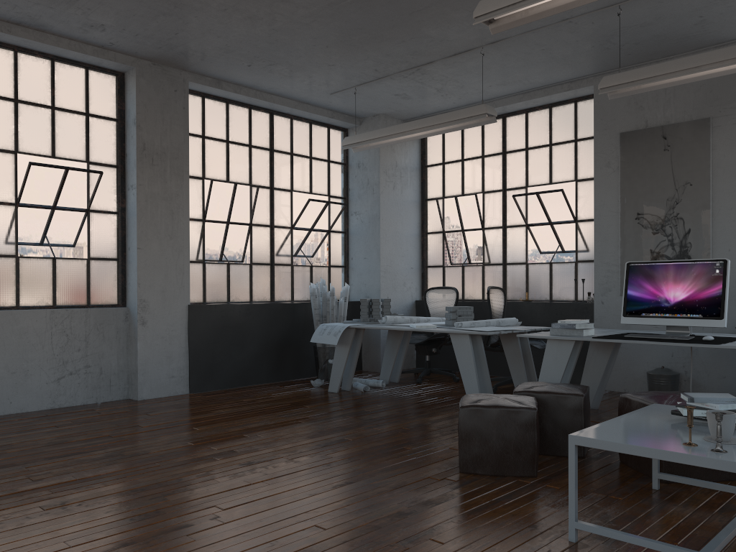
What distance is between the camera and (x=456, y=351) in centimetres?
545

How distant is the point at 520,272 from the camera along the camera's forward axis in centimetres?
761

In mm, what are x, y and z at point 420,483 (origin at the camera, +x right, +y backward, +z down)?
(283, -3458, 1029)

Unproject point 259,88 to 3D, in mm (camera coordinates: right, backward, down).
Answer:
(-1189, -7004, -2253)

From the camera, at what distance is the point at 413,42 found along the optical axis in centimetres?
571

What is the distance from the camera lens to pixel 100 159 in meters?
6.07

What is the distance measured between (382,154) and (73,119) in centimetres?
363

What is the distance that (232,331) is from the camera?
6820 mm

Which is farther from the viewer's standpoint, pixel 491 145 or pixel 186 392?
pixel 491 145

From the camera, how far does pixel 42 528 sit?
9.24 feet

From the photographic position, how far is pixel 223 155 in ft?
23.1

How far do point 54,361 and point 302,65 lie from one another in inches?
143

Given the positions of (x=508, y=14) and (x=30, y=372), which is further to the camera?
(x=30, y=372)

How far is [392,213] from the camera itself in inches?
323

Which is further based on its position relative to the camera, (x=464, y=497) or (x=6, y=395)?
(x=6, y=395)

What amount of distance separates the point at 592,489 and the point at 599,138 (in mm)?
4375

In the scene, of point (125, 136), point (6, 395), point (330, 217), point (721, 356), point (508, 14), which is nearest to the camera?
point (508, 14)

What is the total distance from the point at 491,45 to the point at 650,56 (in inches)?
63.3

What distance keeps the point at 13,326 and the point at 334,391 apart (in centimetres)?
297

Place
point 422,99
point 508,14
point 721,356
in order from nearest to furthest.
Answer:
point 508,14
point 721,356
point 422,99

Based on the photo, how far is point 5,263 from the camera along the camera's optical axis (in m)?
5.48

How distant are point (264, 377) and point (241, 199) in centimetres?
201

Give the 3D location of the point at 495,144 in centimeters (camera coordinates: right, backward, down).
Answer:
(157, -783, -184)
